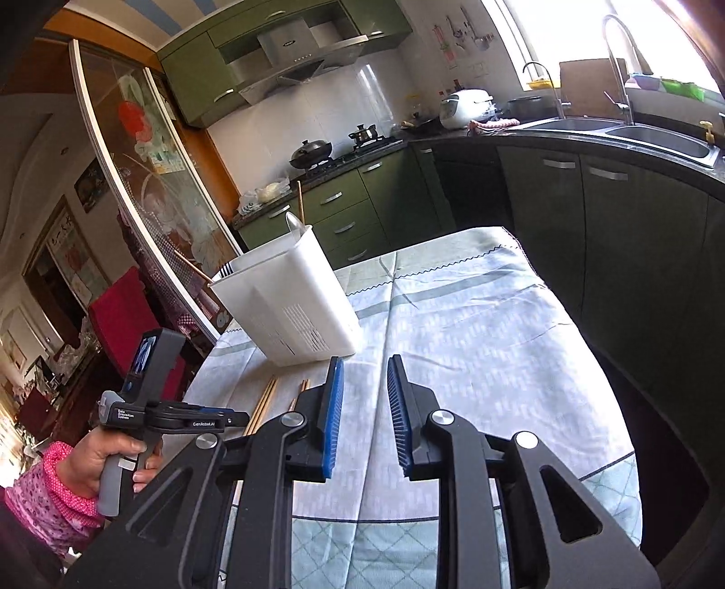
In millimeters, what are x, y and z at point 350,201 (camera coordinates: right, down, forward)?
(-66, -626, 1723)

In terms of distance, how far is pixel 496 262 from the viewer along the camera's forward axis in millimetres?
367

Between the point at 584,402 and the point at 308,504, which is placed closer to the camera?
the point at 584,402

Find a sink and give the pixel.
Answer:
(634, 131)

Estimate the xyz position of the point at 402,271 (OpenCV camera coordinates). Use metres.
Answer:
(0.069, -0.046, 0.455)

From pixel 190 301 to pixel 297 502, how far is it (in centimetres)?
93.3

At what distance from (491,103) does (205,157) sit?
6.331ft

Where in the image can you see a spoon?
(293, 224)

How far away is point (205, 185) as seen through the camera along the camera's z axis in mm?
1450

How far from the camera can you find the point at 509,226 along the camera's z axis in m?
1.061

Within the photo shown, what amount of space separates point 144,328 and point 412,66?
8.364ft

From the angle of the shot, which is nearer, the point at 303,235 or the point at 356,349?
the point at 303,235

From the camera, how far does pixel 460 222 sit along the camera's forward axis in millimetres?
1535

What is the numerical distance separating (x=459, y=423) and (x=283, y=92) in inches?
95.19

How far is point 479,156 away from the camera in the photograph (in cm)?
98.0

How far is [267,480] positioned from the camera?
55 mm

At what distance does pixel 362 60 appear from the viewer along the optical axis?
166.9cm

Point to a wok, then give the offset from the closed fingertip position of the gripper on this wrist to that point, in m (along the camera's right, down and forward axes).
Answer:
(312, 152), offset (-0.320, -1.016, 1.530)

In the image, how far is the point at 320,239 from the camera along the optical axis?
181.4 cm

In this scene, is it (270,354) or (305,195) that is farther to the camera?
(305,195)
